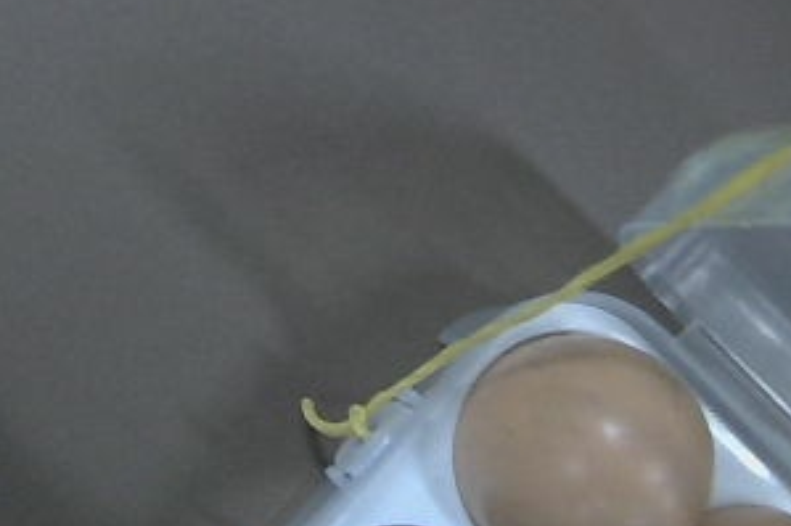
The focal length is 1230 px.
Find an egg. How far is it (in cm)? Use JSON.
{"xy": [580, 437], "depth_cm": 20.2}
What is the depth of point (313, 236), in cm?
25.5
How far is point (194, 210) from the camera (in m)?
0.252
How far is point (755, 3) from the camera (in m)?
0.280
